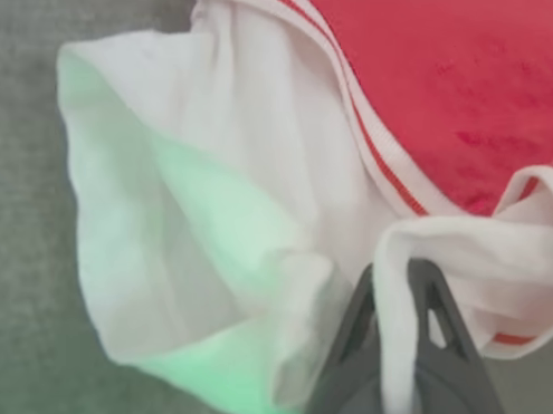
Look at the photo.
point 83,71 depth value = 0.138 m
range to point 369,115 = 0.169 m
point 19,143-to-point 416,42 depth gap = 0.050 m
